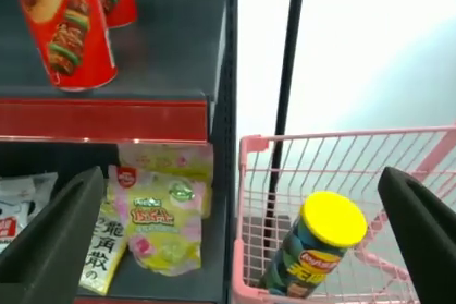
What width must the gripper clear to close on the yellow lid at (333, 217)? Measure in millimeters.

68 millimeters

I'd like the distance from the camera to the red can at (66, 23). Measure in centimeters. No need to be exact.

29 centimeters

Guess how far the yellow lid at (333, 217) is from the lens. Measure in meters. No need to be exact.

0.38 meters

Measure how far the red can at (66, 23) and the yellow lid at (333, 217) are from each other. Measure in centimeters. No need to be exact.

31 centimeters

